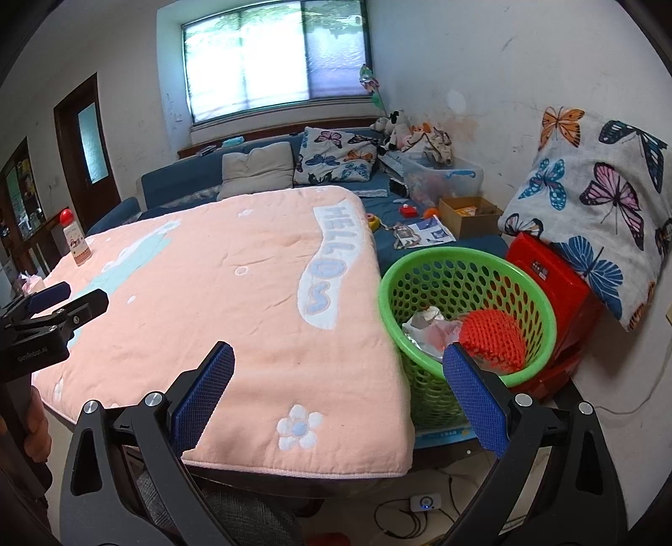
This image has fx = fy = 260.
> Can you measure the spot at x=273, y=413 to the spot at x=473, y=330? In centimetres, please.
25.6 centimetres
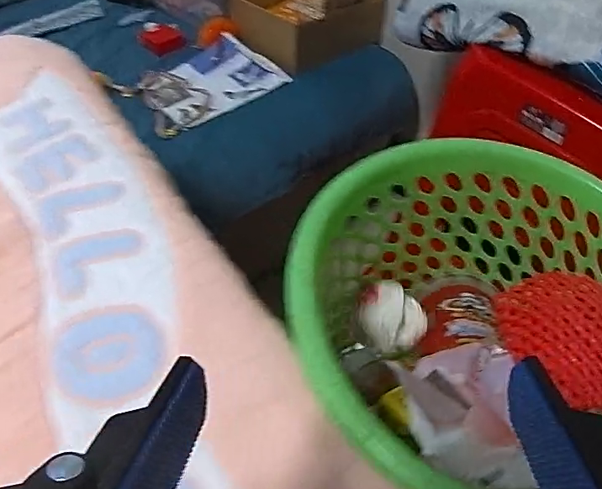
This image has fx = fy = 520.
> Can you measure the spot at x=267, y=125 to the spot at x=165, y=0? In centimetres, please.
53.3 centimetres
